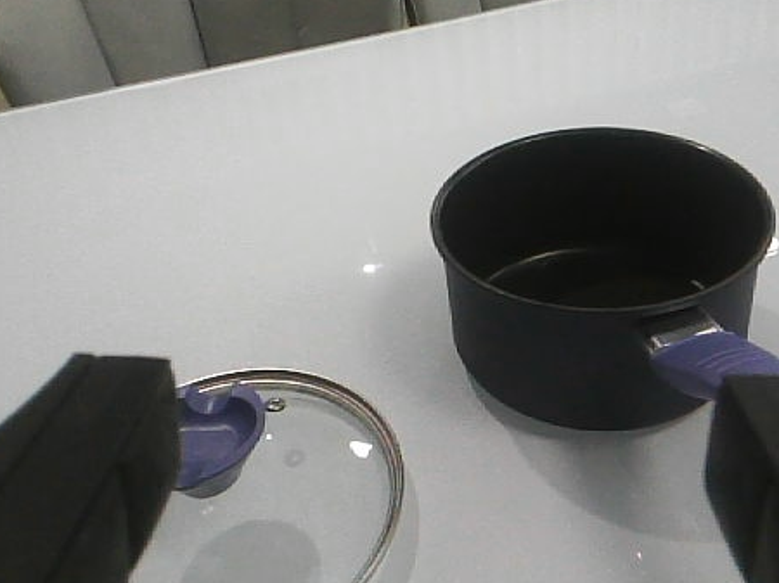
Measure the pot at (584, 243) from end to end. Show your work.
Physical size ≈ 14.6 cm
Endpoints: (448, 293), (758, 263)
Size in pixels = √((758 - 448)² + (293 - 263)²) = 311 px
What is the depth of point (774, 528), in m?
0.086
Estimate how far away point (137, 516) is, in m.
0.089
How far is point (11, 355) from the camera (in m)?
0.516
